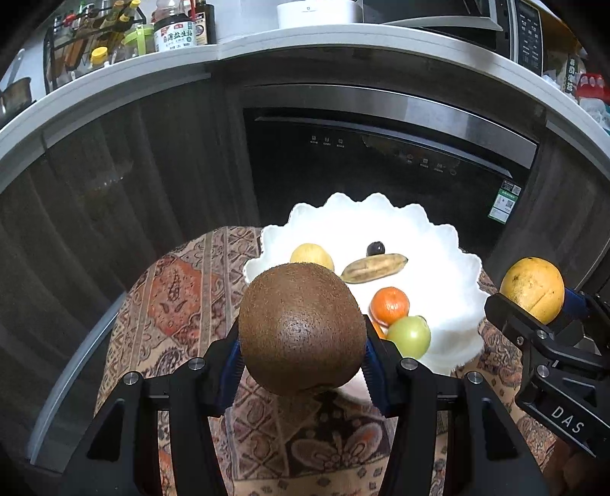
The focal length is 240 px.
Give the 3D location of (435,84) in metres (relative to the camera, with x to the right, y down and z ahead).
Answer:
(0.209, -0.274, 0.246)

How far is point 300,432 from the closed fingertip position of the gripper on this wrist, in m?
0.147

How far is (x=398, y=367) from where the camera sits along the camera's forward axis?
7.4cm

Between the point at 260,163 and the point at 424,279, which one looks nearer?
the point at 424,279

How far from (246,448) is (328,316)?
0.649 ft

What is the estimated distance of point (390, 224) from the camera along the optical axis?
334 millimetres

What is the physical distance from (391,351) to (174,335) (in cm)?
27.4

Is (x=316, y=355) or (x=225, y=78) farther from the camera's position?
(x=225, y=78)

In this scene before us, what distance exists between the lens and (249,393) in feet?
0.709

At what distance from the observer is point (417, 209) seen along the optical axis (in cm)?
31.4

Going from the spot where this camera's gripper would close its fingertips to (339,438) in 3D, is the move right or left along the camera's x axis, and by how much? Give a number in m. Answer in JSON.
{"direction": "right", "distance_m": 0.038}

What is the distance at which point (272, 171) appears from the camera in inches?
20.65

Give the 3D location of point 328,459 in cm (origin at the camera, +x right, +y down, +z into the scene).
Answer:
(2.6, 19.3, 16.4)

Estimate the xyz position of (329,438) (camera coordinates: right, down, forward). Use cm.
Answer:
(2.7, 17.6, 18.0)

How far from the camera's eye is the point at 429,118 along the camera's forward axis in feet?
0.952

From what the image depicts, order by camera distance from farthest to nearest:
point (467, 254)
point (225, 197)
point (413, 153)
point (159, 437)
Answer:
point (225, 197), point (413, 153), point (467, 254), point (159, 437)

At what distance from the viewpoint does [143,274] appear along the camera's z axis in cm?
33.4

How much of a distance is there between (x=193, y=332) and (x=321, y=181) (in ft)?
1.271

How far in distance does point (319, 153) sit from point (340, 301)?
1.375 feet

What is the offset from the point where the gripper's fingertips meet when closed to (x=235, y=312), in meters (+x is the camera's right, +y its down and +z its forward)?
(-0.086, 0.033, 0.157)

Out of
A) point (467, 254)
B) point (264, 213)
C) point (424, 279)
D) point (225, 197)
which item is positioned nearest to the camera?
point (467, 254)

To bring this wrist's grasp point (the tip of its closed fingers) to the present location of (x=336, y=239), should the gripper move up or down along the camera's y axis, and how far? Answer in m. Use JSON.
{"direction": "up", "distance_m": 0.064}

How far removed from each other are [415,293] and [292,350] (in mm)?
261

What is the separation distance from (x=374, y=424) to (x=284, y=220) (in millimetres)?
525

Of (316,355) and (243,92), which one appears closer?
(316,355)

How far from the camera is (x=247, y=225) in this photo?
679 mm

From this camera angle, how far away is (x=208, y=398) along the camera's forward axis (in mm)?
62
